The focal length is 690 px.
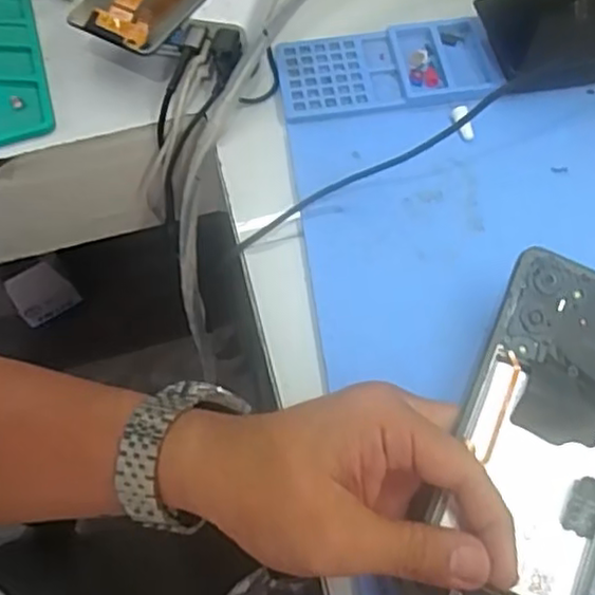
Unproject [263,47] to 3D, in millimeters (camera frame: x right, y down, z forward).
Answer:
(-22, -164, 444)

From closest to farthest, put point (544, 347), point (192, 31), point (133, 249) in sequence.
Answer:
1. point (544, 347)
2. point (192, 31)
3. point (133, 249)

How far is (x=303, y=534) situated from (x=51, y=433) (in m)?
0.13

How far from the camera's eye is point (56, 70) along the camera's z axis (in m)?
0.49

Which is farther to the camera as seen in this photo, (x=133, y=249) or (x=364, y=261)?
(x=133, y=249)

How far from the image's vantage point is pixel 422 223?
402mm

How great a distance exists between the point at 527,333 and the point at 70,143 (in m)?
0.31

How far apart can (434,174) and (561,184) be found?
0.08 metres

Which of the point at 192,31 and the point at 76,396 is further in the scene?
the point at 192,31

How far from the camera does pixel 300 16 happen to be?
0.49 meters

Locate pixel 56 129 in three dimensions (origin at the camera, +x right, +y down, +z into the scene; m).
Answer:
(-0.156, -0.111, 0.458)

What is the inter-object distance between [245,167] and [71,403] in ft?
0.63

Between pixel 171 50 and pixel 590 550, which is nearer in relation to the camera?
pixel 590 550

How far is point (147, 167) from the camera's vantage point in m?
0.49

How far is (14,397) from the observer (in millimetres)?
356

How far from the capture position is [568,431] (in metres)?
0.31

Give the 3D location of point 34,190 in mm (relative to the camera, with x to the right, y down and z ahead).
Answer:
(-178, -74, 484)

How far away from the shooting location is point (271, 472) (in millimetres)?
288

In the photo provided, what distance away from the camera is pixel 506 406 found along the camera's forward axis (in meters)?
0.31

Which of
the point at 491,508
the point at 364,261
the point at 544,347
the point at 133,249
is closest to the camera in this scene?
the point at 491,508

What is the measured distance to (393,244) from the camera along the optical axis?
0.40 m

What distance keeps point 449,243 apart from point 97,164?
244mm

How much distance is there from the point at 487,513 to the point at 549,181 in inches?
8.72
